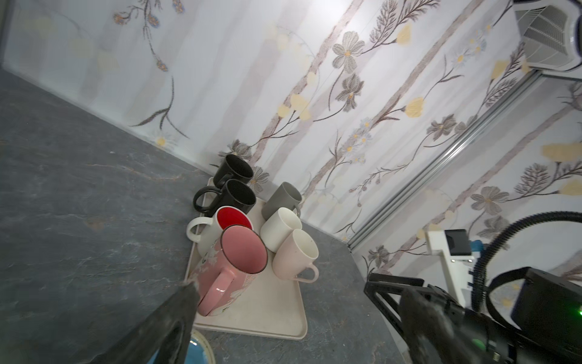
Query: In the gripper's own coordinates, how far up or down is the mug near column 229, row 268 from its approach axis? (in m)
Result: The gripper should go 0.142 m down.
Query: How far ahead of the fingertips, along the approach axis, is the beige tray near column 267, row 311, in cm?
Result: About 19.4 cm.
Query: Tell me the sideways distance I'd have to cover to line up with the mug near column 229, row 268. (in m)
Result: From here, 0.093 m left.
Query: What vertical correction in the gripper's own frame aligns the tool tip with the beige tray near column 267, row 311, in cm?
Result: You'd move 31.8 cm down.
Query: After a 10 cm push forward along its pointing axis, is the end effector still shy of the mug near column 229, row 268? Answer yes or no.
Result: yes
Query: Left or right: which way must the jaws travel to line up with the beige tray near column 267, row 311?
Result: The beige tray near column 267, row 311? left.
